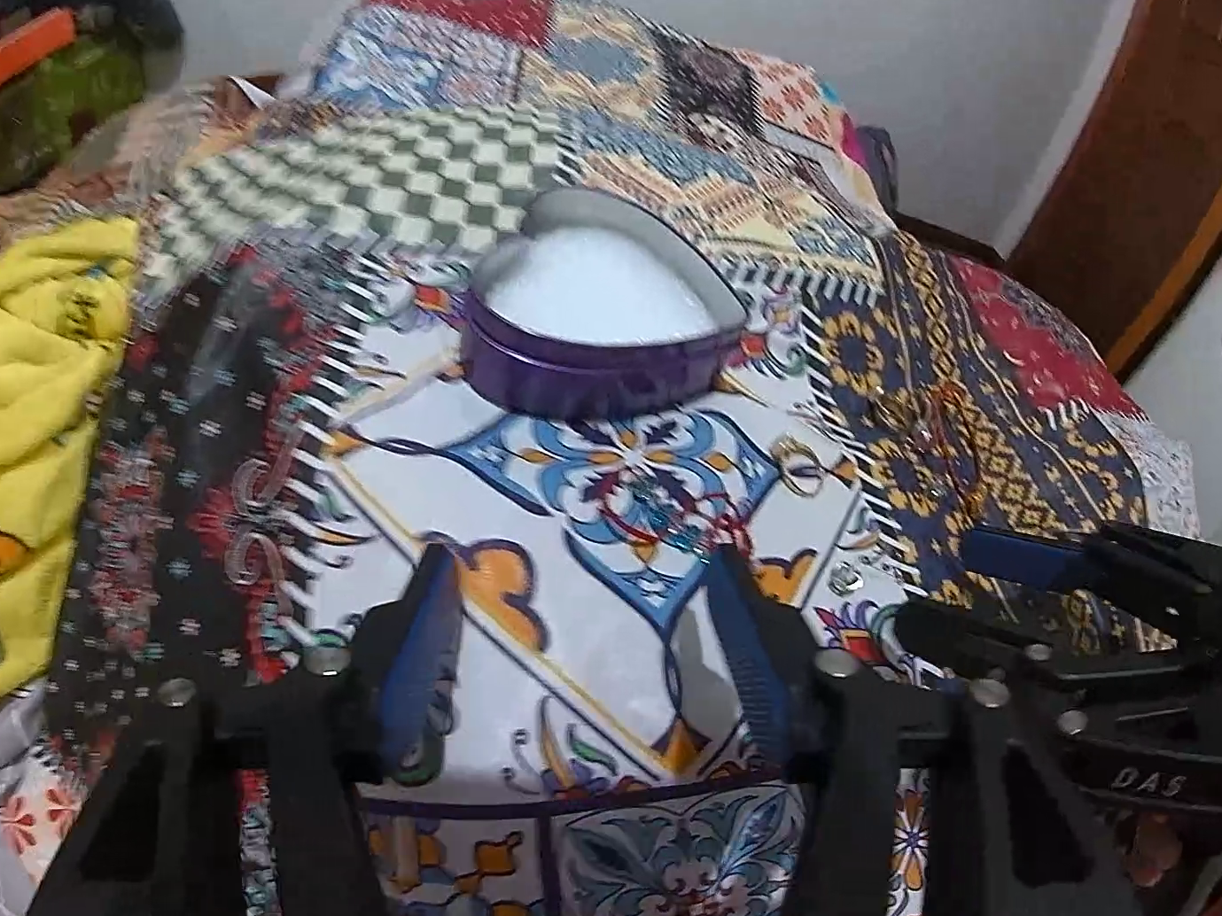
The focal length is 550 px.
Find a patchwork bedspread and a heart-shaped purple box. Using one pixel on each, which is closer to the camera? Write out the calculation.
Patchwork bedspread: pixel (584, 826), depth: about 10.2 cm
Heart-shaped purple box: pixel (520, 370), depth: about 16.9 cm
Comparison: 10.2 < 16.9
Answer: patchwork bedspread
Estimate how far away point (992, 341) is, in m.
0.272
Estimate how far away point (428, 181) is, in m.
0.238
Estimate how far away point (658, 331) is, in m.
0.190
